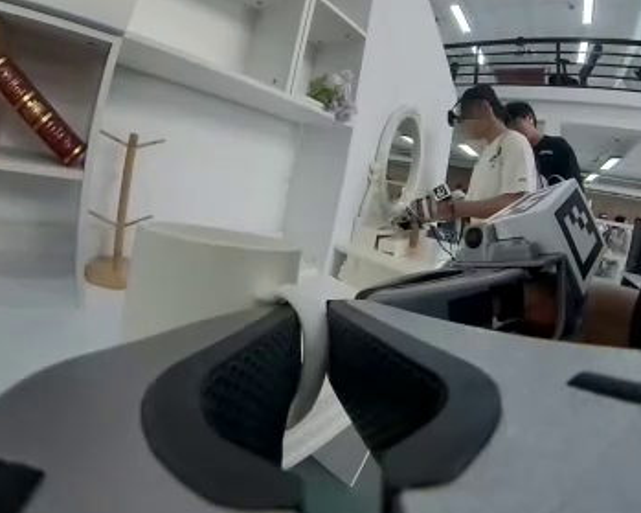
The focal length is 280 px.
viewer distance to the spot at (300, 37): 0.55 meters
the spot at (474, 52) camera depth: 3.67 meters
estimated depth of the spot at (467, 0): 3.31 meters
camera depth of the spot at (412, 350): 0.08 meters
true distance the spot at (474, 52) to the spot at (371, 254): 4.89 meters
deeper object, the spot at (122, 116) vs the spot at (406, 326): the spot at (122, 116)
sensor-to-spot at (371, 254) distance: 1.34 meters
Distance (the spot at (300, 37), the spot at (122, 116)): 0.51 meters
